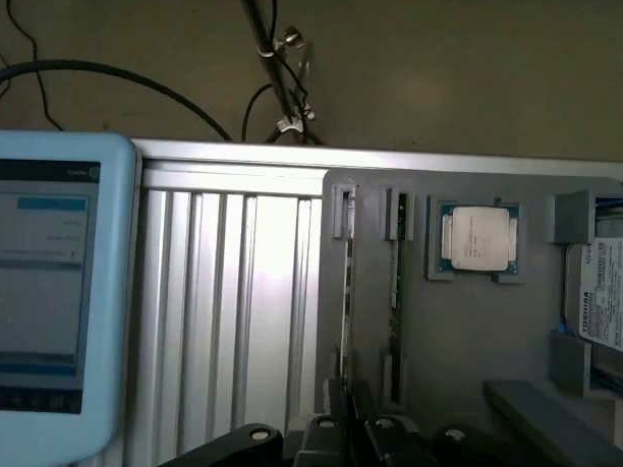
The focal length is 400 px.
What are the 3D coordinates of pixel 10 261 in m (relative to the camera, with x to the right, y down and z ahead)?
(-0.200, 0.019, 0.265)

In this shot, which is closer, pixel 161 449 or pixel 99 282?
pixel 99 282

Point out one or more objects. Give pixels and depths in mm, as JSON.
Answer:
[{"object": "labelled hard drive", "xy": [610, 304], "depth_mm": 224}, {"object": "ribbed aluminium table", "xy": [233, 294], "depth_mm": 292}, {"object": "processor chip", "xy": [479, 238], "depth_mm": 265}, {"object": "grey holder", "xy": [447, 335], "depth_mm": 277}]

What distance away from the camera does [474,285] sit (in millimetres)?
277

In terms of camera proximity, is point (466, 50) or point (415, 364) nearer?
point (415, 364)

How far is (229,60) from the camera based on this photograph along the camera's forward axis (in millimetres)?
1148

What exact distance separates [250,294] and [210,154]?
0.352 feet

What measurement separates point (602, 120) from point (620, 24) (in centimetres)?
27.8

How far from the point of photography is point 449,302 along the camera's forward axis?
278 mm

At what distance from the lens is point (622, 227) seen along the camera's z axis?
8.59 inches

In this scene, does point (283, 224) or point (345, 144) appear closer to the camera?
point (283, 224)

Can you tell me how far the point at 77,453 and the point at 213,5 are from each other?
1223 mm

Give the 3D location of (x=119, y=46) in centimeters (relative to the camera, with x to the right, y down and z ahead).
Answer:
(-56.0, -54.7, 116.6)

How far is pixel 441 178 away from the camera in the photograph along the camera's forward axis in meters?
0.280

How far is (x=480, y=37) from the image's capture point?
1.132 meters

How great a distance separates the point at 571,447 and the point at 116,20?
55.40 inches

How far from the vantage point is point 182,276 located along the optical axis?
0.294 m

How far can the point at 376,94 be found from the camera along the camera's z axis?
1.132m
